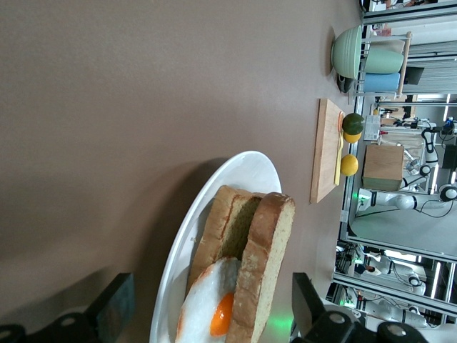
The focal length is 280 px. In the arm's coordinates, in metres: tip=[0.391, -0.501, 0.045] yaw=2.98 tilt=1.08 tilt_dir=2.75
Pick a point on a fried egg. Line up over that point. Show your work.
Fried egg: at (211, 312)
Where the gripper would land: (148, 256)
Error right in the picture: about 0.025 m
Error up in the picture: about -0.055 m
Picture right, in the arm's axes = (cos(yaw), sin(yaw)) = (cos(2.98), sin(2.98)) = (-0.987, 0.161)
Picture up, in the arm's axes = (-sin(yaw), cos(yaw)) = (-0.161, -0.987)
Move = error right * picture right + error up * picture up = 0.025 * (-0.987, 0.161) + (-0.055) * (-0.161, -0.987) = (-0.016, 0.058) m
Goal = tip + move = (0.391, -0.501) + (-0.016, 0.058) = (0.375, -0.443) m
Distance to move = sqrt((-0.016)^2 + 0.058^2) = 0.060 m
Already lined up (within 0.02 m)? 0.060 >= 0.02, so no
